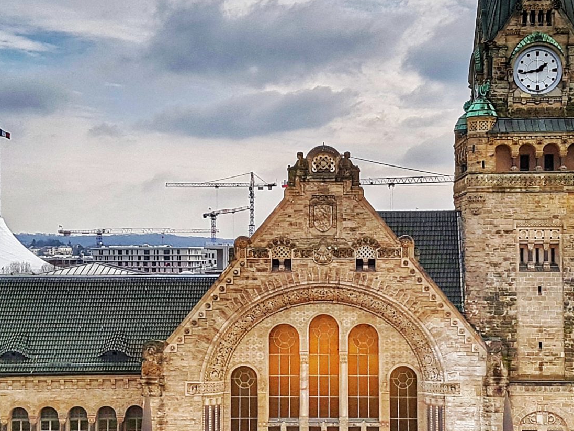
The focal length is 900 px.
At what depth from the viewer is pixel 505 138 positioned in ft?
161

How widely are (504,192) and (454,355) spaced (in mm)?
9316

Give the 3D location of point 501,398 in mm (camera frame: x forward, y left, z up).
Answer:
(46177, -11163, -9497)

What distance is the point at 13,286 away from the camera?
185 feet

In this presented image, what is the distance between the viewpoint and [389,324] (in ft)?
156

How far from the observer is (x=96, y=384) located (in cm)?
5153

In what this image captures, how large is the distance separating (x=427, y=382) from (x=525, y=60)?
18677 mm

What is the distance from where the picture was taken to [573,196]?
4820cm

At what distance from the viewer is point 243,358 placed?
158 feet

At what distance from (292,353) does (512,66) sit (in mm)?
20065

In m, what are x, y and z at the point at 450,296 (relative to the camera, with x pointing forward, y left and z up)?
(51.09, -9.37, -4.66)

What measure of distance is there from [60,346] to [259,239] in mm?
14279

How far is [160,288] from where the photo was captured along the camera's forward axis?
5637 centimetres

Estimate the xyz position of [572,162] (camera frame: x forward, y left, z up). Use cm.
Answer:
(4910, -1575, 290)

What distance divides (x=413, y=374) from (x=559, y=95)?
17.5 metres

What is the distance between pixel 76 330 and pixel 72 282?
4.02 metres

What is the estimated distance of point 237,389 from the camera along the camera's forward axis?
48.4 m

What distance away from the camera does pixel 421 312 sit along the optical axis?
153 ft
